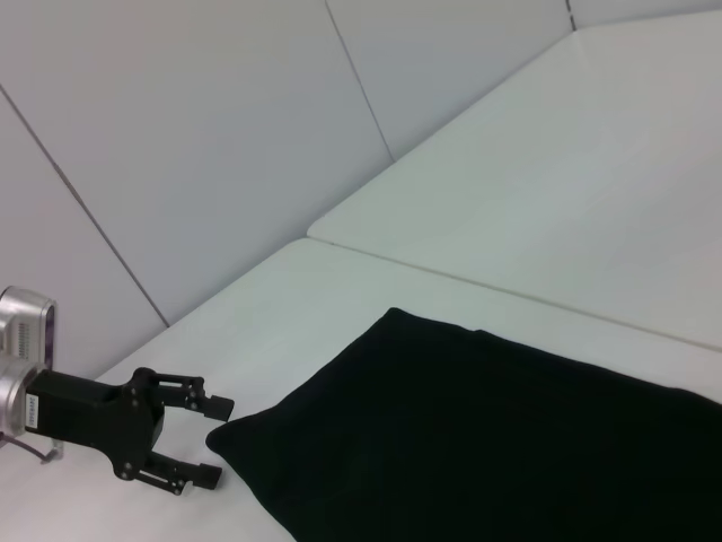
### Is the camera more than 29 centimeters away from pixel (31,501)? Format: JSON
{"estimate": true}

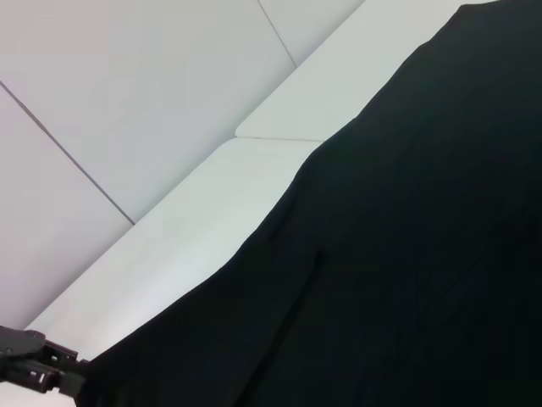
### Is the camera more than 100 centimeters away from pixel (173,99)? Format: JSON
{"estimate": false}

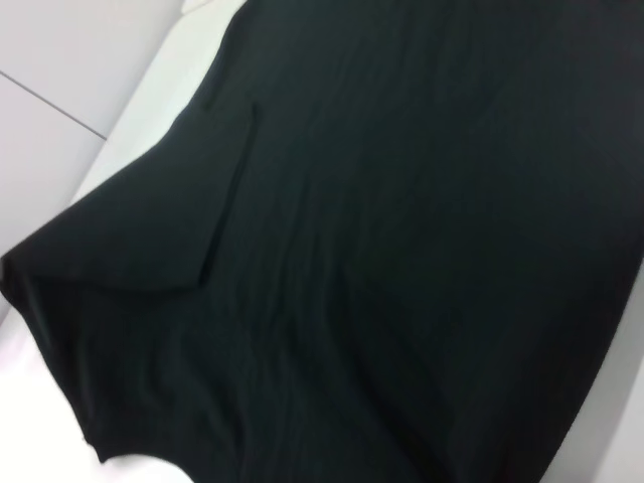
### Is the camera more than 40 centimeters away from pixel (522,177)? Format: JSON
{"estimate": false}

